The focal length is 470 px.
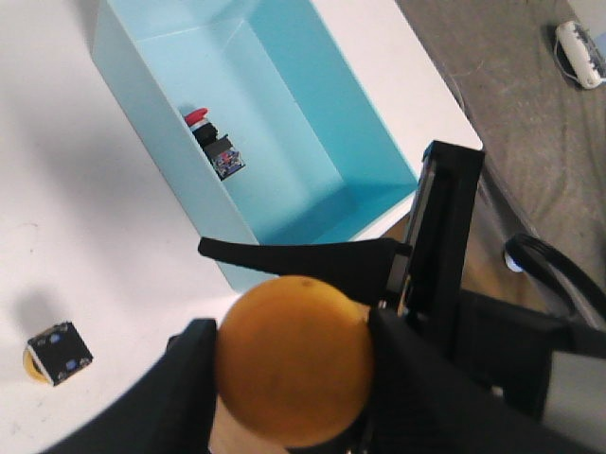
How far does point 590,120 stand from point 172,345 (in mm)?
1199

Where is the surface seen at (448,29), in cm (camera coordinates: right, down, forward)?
(26.1, -32.2, 84.8)

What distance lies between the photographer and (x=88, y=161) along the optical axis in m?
0.44

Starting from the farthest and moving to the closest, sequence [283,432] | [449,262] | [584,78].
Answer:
[584,78], [449,262], [283,432]

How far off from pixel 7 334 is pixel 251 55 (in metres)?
0.40

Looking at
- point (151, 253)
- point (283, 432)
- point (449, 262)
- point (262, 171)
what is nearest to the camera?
point (283, 432)

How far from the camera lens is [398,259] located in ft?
0.54

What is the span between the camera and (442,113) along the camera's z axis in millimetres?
773

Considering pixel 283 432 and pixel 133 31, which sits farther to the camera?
pixel 133 31

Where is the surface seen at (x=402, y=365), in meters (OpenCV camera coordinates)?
(0.020, 0.031, 0.093)

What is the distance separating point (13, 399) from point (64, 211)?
15.7 centimetres

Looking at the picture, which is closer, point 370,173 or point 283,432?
point 283,432

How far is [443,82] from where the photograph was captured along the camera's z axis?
80.0cm

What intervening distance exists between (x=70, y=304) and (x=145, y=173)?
141 mm

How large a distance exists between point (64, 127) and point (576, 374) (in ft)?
1.46

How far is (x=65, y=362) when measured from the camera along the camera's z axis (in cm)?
32.5

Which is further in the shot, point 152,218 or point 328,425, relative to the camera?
point 152,218

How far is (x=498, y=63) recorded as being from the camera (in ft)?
3.00

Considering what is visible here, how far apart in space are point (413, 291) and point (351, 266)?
2.3 cm

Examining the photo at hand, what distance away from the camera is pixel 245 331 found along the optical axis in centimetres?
10.5

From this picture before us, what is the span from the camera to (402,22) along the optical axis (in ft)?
2.56

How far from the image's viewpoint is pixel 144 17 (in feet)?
1.56

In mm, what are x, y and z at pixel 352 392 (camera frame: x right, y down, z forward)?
(11, 41, 103)
